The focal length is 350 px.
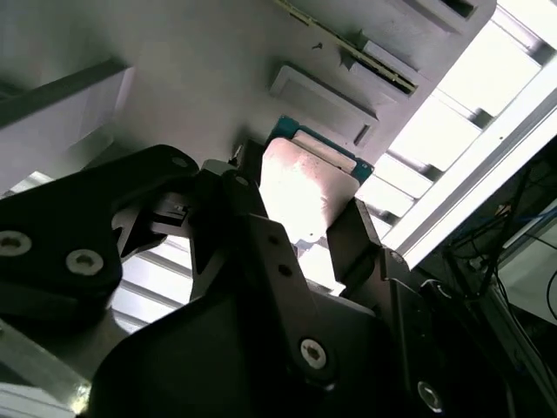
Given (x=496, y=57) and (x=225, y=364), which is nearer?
(x=225, y=364)

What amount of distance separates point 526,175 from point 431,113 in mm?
1112

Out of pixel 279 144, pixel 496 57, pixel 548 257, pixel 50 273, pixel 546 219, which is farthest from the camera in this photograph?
pixel 548 257

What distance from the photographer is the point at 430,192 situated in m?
0.218

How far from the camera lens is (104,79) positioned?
158 mm

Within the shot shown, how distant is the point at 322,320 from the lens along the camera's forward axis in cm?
7.3

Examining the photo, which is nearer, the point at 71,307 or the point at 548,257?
the point at 71,307

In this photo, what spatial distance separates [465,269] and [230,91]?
1.310 meters

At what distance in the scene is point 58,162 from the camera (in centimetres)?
21.3

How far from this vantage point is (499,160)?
8.05 inches

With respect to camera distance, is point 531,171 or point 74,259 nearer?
point 74,259

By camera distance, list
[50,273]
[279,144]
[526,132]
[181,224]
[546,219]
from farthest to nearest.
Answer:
[546,219]
[526,132]
[279,144]
[181,224]
[50,273]

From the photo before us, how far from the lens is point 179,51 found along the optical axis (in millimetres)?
175

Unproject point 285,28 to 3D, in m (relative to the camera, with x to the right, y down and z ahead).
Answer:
(0.004, -0.086, 0.167)

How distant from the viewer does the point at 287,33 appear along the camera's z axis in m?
0.168

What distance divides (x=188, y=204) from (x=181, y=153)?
1.9cm

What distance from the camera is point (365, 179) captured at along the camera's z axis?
0.147m

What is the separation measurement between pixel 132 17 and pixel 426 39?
0.470 ft

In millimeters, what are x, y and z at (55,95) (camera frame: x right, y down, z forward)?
(-85, -42, 130)

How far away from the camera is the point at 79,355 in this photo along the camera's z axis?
60 mm

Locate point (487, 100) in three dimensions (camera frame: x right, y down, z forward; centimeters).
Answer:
(11.5, -5.8, 18.6)

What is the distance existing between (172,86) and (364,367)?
0.545 feet
